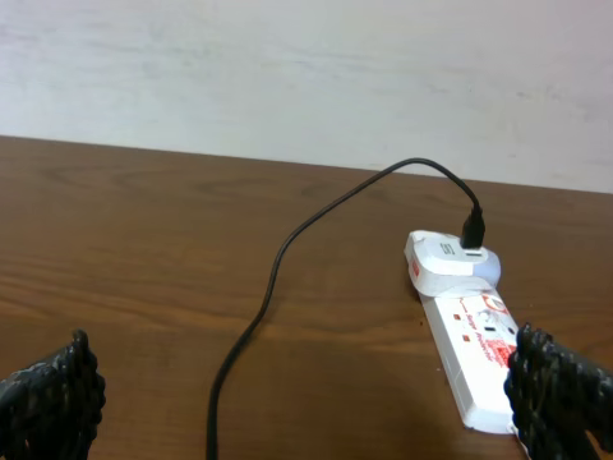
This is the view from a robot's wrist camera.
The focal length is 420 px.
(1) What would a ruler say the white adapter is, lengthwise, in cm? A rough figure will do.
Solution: 16
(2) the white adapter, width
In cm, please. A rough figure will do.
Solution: 6
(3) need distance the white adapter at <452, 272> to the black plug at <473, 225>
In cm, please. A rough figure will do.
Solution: 4
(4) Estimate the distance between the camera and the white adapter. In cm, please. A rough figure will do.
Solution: 33
